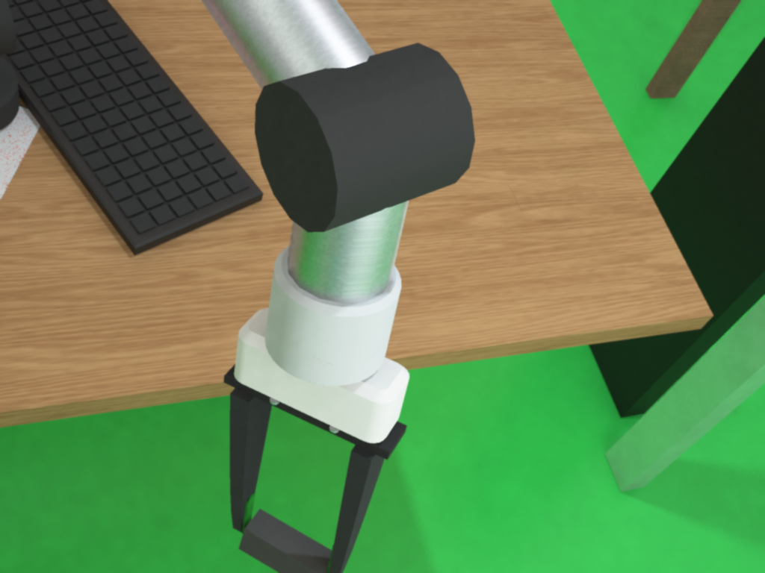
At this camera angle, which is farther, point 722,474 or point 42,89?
point 722,474

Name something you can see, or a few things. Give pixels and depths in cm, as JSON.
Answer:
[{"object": "keyboard", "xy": [122, 122], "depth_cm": 89.6}]

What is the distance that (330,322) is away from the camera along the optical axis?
0.43m

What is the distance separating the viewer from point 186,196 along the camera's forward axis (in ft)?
2.85

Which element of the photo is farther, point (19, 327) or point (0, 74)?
point (0, 74)

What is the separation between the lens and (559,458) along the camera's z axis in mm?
1801

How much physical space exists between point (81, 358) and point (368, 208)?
1.481ft

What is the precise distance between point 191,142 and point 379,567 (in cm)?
92.8

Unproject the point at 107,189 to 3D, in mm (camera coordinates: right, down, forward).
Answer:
(-235, -83, 849)

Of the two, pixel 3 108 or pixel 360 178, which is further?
pixel 3 108

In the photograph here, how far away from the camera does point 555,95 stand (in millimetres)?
1085

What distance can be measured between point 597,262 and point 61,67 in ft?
1.76

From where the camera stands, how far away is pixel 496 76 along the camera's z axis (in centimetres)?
107.9

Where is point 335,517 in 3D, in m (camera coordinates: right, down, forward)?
(-0.077, 0.380, 1.633)

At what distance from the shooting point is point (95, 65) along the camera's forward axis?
0.92 m

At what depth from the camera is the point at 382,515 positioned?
1.66m

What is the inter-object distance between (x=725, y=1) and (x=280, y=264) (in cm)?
202.4

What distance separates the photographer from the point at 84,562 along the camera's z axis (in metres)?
1.50
